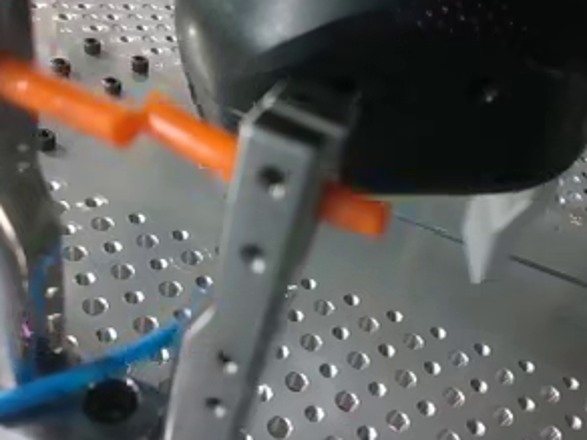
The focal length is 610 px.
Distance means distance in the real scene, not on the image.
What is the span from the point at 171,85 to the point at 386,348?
7.90 inches

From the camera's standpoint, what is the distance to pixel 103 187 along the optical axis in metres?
0.284

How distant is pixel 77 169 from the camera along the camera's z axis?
0.289 metres

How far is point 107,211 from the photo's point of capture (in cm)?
27.3

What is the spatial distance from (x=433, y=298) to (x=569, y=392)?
0.228 ft

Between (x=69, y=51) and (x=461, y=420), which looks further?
(x=69, y=51)

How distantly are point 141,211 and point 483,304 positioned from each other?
162 mm

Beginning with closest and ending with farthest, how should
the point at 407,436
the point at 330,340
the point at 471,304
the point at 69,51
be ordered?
the point at 407,436, the point at 330,340, the point at 471,304, the point at 69,51

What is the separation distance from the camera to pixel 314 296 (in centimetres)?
26.2

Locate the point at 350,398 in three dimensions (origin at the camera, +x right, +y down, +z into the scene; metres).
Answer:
(0.022, 0.068, 0.228)

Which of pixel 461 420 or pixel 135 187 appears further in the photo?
pixel 135 187

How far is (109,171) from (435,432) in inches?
7.30

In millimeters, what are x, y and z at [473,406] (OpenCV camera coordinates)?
(71, 74, 236)

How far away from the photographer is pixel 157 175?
0.298 meters

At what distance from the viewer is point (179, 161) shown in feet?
1.015

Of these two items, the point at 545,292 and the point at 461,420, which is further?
the point at 545,292

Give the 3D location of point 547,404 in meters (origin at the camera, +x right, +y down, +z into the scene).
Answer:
(0.105, 0.076, 0.244)

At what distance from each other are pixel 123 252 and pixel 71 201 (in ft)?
0.121

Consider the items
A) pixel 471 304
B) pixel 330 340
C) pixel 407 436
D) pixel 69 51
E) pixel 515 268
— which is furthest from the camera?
pixel 69 51

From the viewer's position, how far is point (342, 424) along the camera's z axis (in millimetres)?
218

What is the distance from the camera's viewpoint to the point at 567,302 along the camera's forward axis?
0.961 ft

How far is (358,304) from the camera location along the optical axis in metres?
0.264

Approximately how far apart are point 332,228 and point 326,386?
9.0 cm
